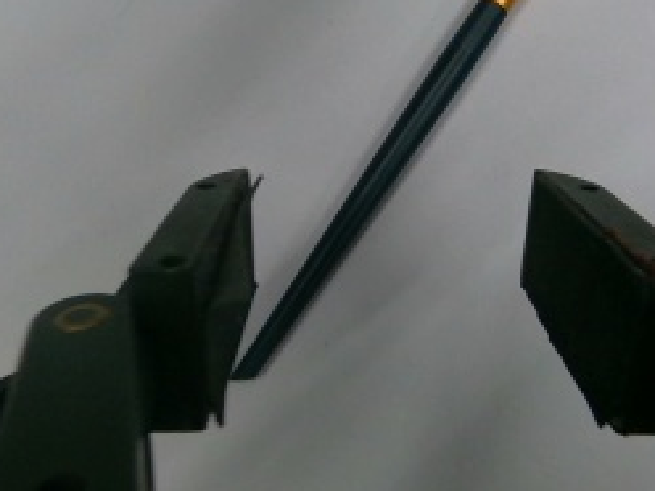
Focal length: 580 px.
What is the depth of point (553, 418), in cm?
13.7
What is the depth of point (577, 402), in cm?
13.7
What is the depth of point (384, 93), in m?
0.139
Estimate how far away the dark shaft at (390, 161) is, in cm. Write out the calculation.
Physical span ≈ 10.8 cm
Edges: (245, 378), (496, 3)
Span in the image = √((496 − 245)² + (378 − 3)²) = 451 px
Depth = focal length × physical span / span in the image = 580 × 10.8 / 451 = 13.9 cm
